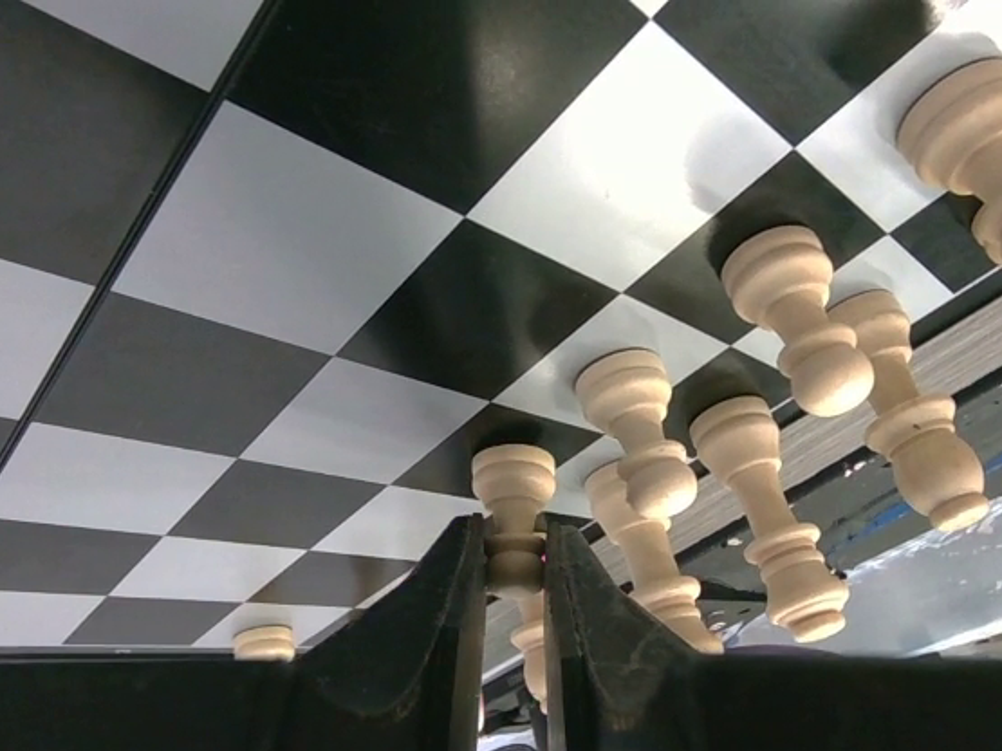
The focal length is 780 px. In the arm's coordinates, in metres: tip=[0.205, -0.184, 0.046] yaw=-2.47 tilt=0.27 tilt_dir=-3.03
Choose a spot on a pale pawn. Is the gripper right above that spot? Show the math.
Pale pawn: pixel (513, 491)
Where the gripper would land: (498, 495)
Offset right in the picture ≈ 0.003 m
Offset up in the picture ≈ 0.002 m
Picture right, in the arm's axes = (cos(yaw), sin(yaw)) = (cos(-2.47), sin(-2.47)) = (-0.783, -0.622)
Picture up, in the arm's axes = (-sin(yaw), cos(yaw)) = (0.622, -0.783)
Move = offset right × picture right + offset up × picture up = 0.003 × (-0.783, -0.622) + 0.002 × (0.622, -0.783) = (-0.001, -0.003) m
New position = tip + move = (0.205, -0.184) + (-0.001, -0.003) = (0.204, -0.187) m
Length of the move = √((-0.001)² + (-0.003)²) = 0.003 m
Lined up (within 0.02 m)? 0.003 < 0.02, so yes
